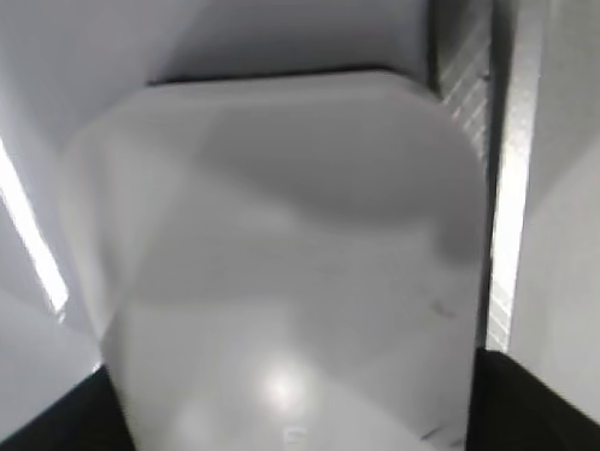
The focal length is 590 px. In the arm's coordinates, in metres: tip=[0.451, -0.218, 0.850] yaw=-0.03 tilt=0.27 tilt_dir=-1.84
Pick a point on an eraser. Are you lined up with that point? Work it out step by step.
Eraser: pixel (289, 327)
Spot straight below the gripper: (304, 391)
Error right in the image ~ -0.002 m
Error up in the image ~ 0.032 m
Image right, in the arm's axes = (cos(yaw), sin(yaw)) = (cos(-0.03), sin(-0.03)) = (1.000, -0.030)
Image up, in the arm's axes = (-sin(yaw), cos(yaw)) = (0.030, 1.000)
Move = error right * image right + error up * image up = -0.002 * (1.000, -0.030) + 0.032 * (0.030, 1.000) = (-0.001, 0.032) m
New position = tip + move = (0.451, -0.218) + (-0.001, 0.032) = (0.450, -0.186) m
Length of the move = sqrt((-0.001)**2 + 0.032**2) = 0.032 m
Lined up (within 0.02 m)? 0.032 >= 0.02, so no
